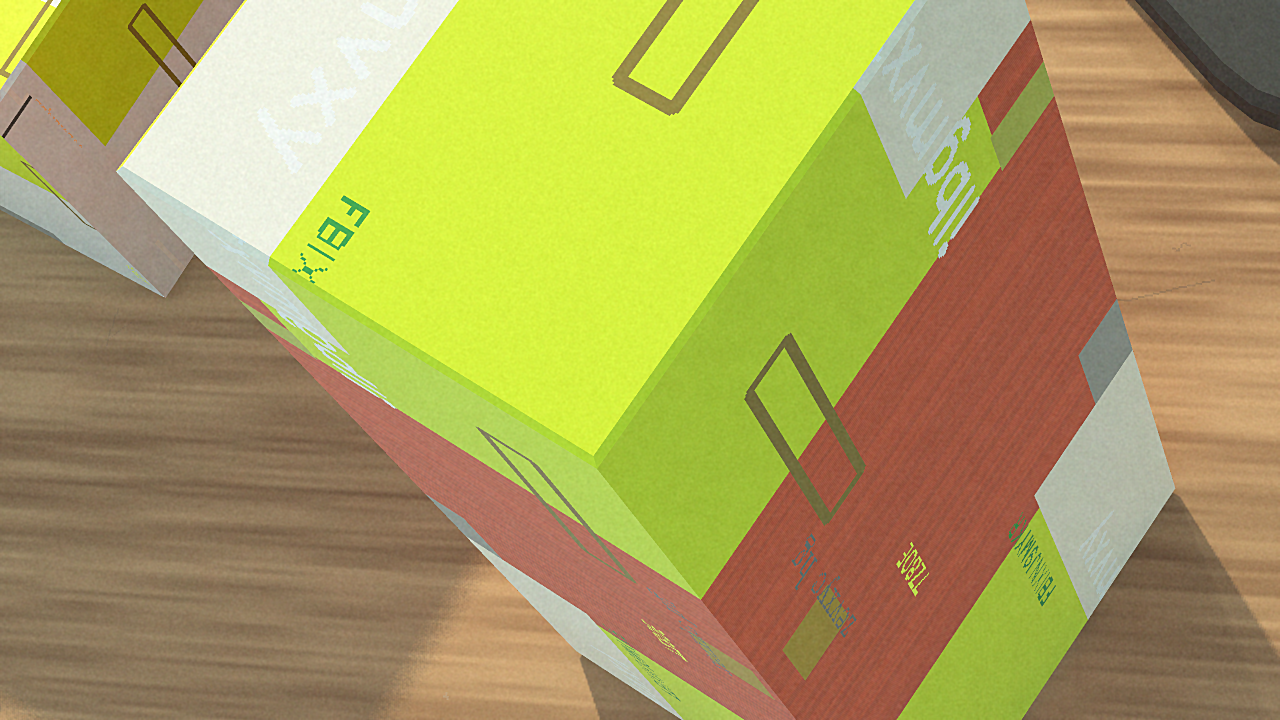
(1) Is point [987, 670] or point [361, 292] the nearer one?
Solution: point [361, 292]
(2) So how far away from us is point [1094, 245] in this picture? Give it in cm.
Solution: 40.0
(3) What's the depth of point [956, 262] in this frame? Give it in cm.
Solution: 36.3
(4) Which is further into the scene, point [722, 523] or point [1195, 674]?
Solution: point [1195, 674]
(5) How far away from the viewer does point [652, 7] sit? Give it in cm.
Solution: 32.8
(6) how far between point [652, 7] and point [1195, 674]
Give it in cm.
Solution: 18.9
